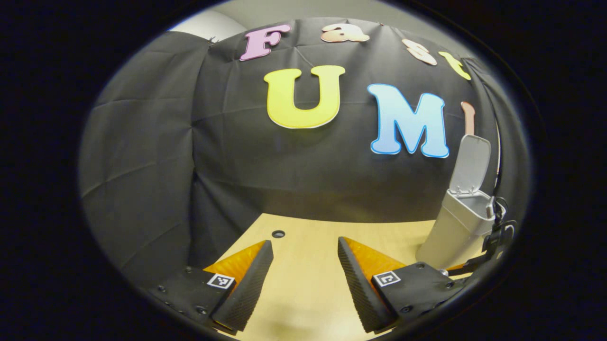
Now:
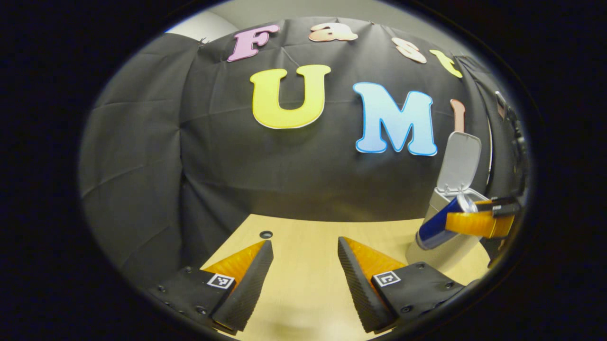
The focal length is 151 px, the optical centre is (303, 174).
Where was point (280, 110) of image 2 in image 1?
[295, 109]
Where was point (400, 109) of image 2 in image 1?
[414, 111]
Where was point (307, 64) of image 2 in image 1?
[321, 65]
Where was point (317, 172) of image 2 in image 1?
[332, 172]
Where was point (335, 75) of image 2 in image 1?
[349, 76]
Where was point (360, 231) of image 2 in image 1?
[373, 232]
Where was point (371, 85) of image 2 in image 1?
[385, 86]
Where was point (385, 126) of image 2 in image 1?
[399, 128]
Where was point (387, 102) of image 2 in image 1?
[401, 103]
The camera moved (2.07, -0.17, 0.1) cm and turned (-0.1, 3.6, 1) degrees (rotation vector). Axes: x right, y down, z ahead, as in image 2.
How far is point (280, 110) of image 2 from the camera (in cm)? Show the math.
Same point in image 1: (295, 109)
Lens distortion: too large to triangulate
Depth ≈ 54.6 cm
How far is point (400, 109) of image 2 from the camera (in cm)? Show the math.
Same point in image 1: (414, 111)
Lens distortion: too large to triangulate
Depth ≈ 44.8 cm
